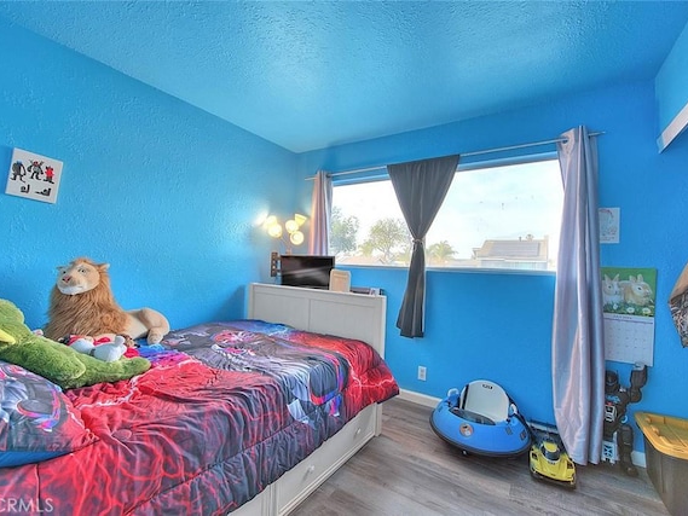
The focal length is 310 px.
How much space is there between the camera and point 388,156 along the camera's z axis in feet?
9.29

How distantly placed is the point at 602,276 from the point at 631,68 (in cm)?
123

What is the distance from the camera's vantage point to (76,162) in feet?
6.20

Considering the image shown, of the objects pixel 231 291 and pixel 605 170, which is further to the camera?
pixel 231 291

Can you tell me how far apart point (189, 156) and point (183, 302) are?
1.15 m

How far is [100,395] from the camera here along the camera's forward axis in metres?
1.17

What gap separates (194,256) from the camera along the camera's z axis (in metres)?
2.52

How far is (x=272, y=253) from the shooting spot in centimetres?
316

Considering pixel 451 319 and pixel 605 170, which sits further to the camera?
pixel 451 319

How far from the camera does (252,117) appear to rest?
8.53 feet

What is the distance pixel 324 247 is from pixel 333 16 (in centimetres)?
194

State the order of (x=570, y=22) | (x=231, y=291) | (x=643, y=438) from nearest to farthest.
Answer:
(x=570, y=22), (x=643, y=438), (x=231, y=291)

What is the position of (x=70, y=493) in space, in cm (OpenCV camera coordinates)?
(-65, 56, 76)

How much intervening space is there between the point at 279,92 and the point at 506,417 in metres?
2.72

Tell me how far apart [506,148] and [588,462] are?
6.90ft

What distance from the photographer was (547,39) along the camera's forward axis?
155 cm

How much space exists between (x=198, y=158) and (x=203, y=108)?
41cm

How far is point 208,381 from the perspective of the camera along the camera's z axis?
1356 mm

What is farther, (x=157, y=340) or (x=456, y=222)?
(x=456, y=222)

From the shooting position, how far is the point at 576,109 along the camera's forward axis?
205 centimetres

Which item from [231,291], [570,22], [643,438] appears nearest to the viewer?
[570,22]

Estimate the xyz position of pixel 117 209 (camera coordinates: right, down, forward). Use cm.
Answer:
(-149, -32, 208)

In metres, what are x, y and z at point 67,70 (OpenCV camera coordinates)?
(-1.60, -1.08, 1.83)
